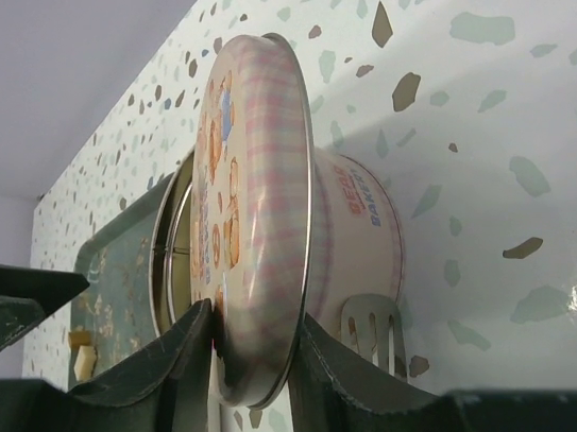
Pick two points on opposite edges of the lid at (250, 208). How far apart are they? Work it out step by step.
Actual span ≈ 10.4 cm
Opposite edges: (244, 403), (257, 37)
Apparent span = sqrt((257 - 244)^2 + (403 - 37)^2) = 366 px
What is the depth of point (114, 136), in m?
0.532
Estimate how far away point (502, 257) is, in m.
0.163
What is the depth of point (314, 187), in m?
0.105
